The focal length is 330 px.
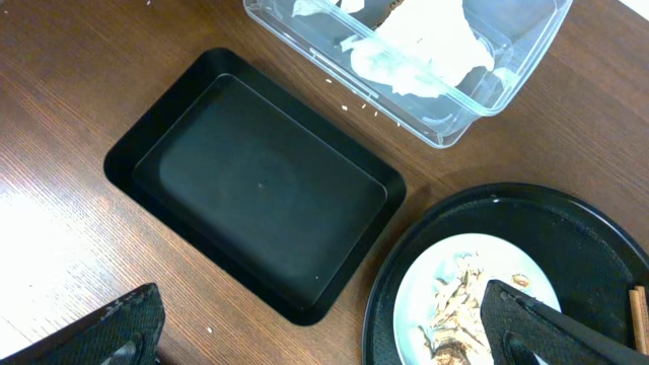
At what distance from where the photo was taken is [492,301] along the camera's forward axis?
0.091 metres

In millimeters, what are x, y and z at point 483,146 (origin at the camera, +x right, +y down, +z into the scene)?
(198, -46, 412)

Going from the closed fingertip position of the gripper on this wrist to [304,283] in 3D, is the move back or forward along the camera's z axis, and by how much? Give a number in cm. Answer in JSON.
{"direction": "forward", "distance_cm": 26.1}

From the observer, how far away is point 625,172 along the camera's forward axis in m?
0.424

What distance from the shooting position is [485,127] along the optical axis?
41.8cm

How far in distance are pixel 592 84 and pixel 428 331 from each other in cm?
40.2

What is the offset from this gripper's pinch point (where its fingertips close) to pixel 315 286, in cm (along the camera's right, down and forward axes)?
(-1.0, 7.8, 26.2)

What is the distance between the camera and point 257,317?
0.346 m

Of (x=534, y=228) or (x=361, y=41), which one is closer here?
(x=361, y=41)

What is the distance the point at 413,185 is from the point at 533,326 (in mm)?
327

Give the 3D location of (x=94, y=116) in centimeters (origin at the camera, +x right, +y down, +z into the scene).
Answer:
(-26.7, -7.8, 37.7)

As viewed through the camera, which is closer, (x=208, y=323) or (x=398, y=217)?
(x=208, y=323)

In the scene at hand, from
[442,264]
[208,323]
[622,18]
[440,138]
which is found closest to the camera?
[208,323]

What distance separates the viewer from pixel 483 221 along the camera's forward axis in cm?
38.7

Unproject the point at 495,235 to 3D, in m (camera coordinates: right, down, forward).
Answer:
(0.199, 0.062, 0.385)

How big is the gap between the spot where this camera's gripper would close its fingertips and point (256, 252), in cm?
27.7

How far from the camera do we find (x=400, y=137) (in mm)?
404

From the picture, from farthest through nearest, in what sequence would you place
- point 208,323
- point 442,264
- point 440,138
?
point 440,138, point 442,264, point 208,323

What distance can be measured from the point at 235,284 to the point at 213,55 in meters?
0.257

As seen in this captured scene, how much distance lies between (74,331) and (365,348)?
1.043 ft

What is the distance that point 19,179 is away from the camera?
355 millimetres

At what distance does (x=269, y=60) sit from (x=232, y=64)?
0.048m

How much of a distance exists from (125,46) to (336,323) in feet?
1.350

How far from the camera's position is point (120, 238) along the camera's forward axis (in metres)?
0.350

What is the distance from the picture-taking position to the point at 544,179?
411mm

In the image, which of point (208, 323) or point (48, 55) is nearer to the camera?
point (208, 323)

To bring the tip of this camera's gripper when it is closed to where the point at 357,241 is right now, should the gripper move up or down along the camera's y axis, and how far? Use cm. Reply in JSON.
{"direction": "down", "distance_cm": 3.2}
